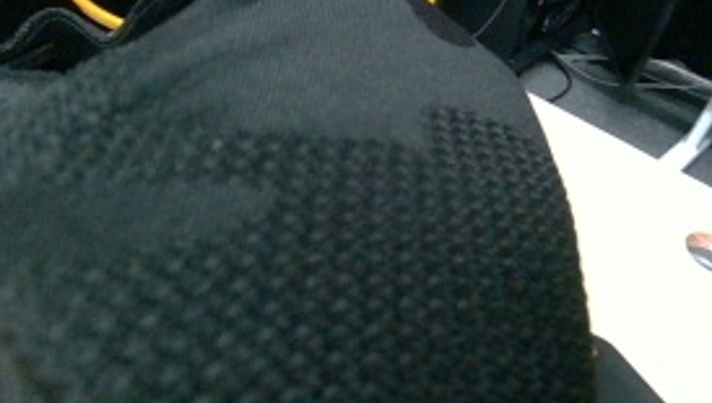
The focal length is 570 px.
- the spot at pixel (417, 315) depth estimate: 5.9 cm.
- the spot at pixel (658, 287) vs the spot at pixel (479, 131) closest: The spot at pixel (479, 131).
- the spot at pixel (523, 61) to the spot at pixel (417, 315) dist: 191.3 cm.
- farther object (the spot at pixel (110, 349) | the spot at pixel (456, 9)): The spot at pixel (456, 9).
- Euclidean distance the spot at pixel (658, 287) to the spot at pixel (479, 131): 38.4 cm.
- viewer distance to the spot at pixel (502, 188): 7.0 cm.
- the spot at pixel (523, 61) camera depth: 183.4 cm.
